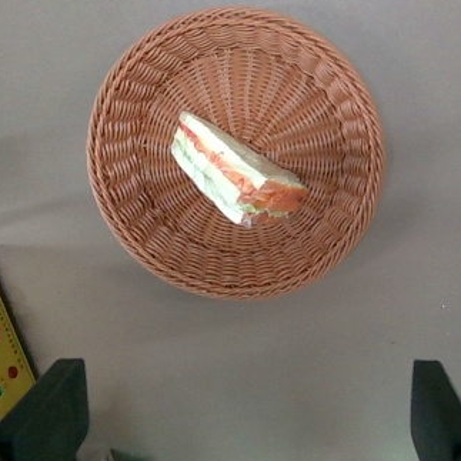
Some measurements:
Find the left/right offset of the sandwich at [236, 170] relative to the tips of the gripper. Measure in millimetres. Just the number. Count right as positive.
-38

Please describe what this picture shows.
The picture shows a wrapped sandwich lying in a round brown wicker basket on a plain grey surface, with dark gripper fingers at the lower edges and part of a yellow object at the left.

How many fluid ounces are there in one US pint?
16 fluid ounces

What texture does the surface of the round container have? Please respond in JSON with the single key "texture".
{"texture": "woven"}

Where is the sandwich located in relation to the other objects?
In the round basket

